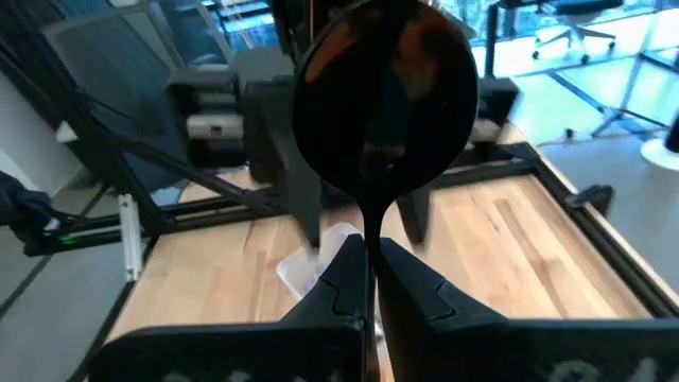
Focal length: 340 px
Please report the distance between the lens and point (569, 153).
200.1 cm

Please report the distance between the lens and point (638, 97).
233.1 cm

Please report the distance between the lens and point (591, 207).
52.6 cm

Please report the distance between the lens and point (221, 288).
54.6 cm

Please report the distance between the lens and point (489, 62).
245.6 cm

